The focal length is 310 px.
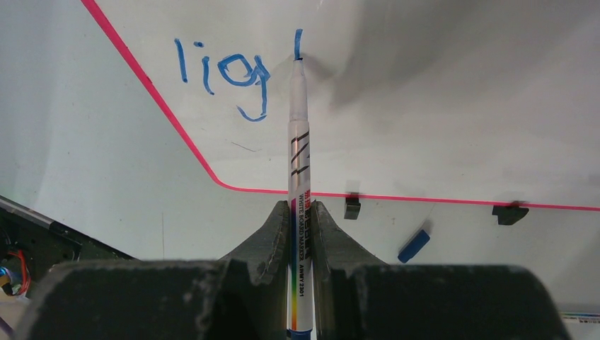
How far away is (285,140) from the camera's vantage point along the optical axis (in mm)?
217

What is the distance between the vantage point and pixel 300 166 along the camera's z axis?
0.134m

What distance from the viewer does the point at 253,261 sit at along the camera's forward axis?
0.075m

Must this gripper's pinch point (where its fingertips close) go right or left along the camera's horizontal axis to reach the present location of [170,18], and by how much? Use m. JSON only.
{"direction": "left", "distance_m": 0.057}

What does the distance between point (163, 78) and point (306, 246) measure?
0.122m

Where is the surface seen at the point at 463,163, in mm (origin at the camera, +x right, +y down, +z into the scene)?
(121, -6, 227)

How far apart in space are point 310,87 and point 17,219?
402 millimetres

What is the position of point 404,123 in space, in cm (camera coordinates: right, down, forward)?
(6.3, -3.0, 18.9)

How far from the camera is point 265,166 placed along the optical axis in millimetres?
257

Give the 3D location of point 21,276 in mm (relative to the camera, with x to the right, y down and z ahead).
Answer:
(-343, 128, 369)

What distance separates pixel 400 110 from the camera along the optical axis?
0.178m

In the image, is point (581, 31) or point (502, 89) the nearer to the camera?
point (581, 31)

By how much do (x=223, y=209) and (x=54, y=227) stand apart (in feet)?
0.692

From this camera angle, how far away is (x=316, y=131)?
0.671ft

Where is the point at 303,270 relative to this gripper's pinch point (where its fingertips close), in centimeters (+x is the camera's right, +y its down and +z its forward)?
(0.1, 2.2, -3.0)

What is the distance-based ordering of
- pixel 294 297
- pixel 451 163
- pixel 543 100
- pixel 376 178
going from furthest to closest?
pixel 376 178 > pixel 451 163 > pixel 543 100 > pixel 294 297

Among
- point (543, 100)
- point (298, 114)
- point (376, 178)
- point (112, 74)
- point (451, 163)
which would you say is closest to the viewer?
point (298, 114)

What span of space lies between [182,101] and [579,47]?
201mm

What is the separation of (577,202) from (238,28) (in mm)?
323

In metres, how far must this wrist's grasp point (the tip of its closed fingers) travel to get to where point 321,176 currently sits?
0.119

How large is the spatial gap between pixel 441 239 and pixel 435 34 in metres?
0.251

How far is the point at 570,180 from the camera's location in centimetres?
23.6

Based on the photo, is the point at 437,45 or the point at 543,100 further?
the point at 543,100

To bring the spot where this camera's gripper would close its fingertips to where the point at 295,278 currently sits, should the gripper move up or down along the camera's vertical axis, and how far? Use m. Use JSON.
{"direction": "down", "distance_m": 0.025}

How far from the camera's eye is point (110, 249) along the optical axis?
0.363 meters

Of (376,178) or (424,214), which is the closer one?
(376,178)

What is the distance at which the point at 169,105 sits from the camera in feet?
0.623
